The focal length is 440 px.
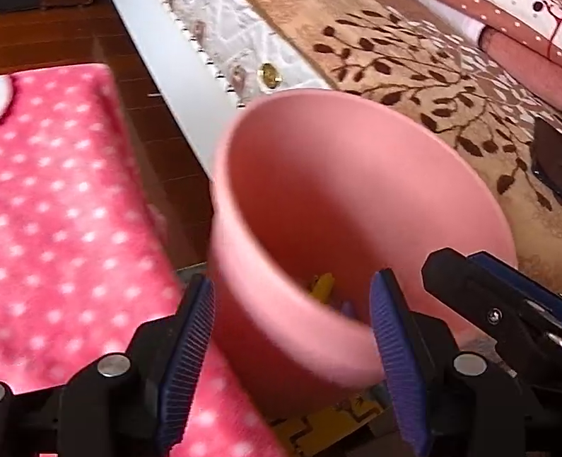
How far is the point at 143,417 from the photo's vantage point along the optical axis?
7.3cm

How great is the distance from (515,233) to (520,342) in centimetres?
28.1

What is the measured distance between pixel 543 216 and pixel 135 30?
1.031 m

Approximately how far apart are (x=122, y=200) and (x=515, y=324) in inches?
8.42

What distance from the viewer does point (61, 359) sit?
185mm

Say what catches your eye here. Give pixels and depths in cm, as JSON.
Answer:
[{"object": "pink spotted tabletop", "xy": [7, 242], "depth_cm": 20.9}]

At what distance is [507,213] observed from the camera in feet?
1.185

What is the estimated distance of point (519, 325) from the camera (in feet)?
0.378

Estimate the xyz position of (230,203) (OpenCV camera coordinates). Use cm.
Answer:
(-2.7, -1.3, 23.2)

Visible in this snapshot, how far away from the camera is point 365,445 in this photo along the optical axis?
674 millimetres

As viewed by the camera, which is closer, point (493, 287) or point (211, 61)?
point (493, 287)

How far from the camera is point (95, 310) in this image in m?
0.206

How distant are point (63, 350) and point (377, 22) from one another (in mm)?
528

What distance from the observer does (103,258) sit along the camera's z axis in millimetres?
222

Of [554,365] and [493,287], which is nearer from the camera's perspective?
[554,365]

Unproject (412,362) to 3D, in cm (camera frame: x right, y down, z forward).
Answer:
(2.7, 2.8, 8.4)

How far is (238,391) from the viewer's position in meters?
0.202

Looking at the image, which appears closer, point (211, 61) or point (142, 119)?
point (211, 61)
